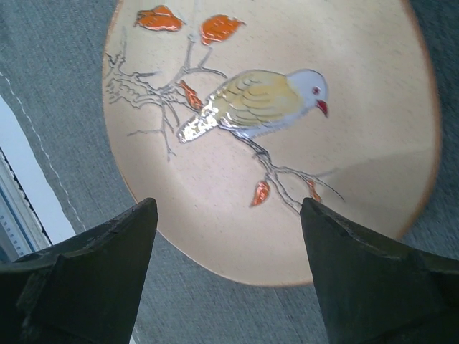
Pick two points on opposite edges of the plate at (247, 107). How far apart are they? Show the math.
Real size ≈ 20.5 cm
Edge pixels: (110, 142), (439, 142)
Size in the image = 439 - 110 = 329 px
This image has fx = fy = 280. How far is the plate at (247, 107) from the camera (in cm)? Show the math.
Depth = focal length × real size / size in the image = 280 × 20.5 / 329 = 17.4 cm
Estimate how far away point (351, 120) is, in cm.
13.2
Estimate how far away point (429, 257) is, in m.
0.075
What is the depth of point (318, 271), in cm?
12.0
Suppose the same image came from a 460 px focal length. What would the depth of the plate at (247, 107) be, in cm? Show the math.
Depth = focal length × real size / size in the image = 460 × 20.5 / 329 = 28.7 cm
